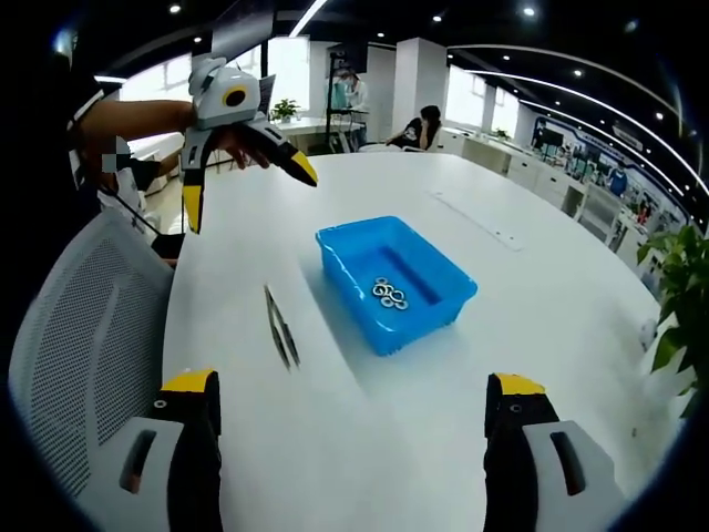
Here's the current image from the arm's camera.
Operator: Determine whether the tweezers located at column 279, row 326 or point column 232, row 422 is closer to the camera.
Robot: point column 232, row 422
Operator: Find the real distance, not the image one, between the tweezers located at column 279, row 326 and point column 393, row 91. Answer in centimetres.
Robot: 506.6
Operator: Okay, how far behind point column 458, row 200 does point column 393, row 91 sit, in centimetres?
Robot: 310.4
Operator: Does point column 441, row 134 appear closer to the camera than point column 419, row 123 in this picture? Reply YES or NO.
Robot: NO.
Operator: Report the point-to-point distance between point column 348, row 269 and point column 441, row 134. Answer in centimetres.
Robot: 363.2
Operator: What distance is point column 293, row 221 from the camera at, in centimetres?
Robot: 41.3
